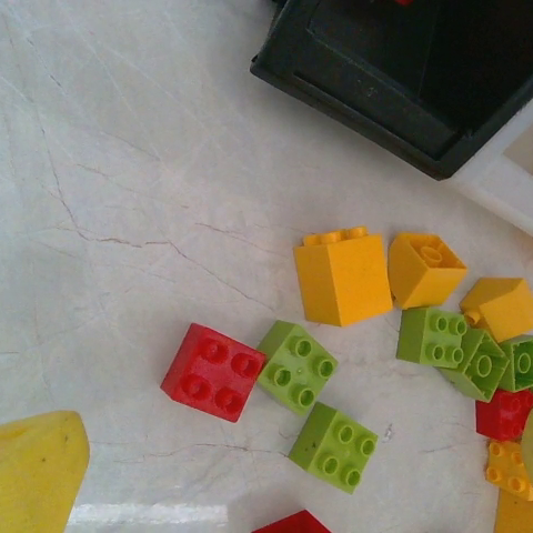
If the picture were rotated 90 degrees to the right, would the green lego @ 431,332 sit above or below the square green brick @ 334,446?
Below
Would moving the gripper rightward in the image take it from the square green brick @ 334,446 toward the green lego @ 431,332?
Yes
